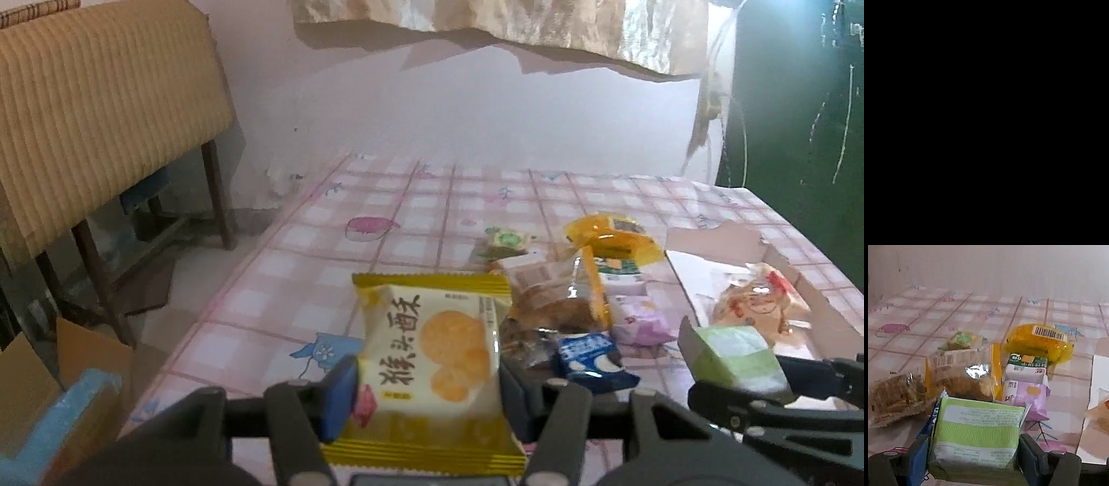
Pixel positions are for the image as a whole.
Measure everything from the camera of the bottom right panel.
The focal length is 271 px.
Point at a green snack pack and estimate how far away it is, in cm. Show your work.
Location: (978, 432)
Edges: (931, 436), (1017, 445)
Size in pixels = sqrt((1017 - 931)^2 + (445 - 436)^2) = 86 px
Actual size ≈ 4.1 cm
Distance = focal length * actual size / size in pixels = 271 * 4.1 / 86 = 12.9 cm
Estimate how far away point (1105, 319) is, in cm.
53.9
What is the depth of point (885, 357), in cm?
42.2
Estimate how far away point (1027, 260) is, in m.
1.040
